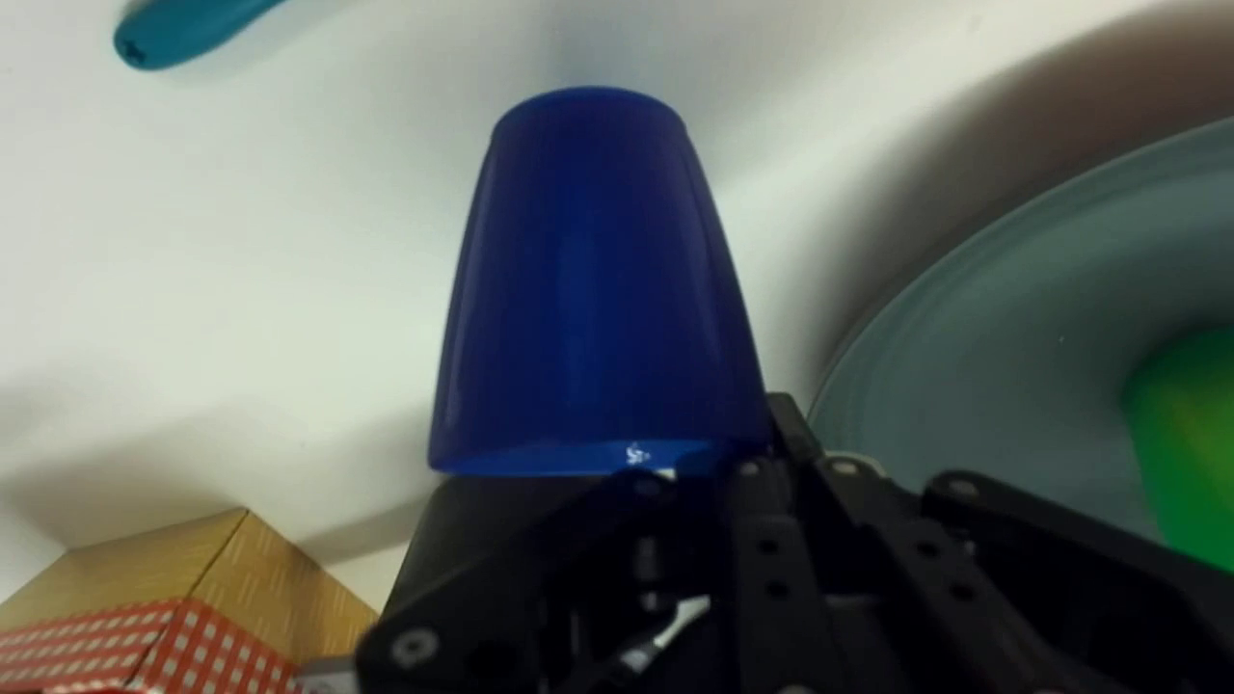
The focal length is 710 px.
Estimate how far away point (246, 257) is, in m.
0.253
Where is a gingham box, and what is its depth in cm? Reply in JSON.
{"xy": [154, 597], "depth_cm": 31.8}
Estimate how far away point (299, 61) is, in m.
0.203
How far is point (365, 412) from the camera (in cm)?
30.6
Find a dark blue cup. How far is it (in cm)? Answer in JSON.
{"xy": [597, 290], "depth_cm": 13.7}
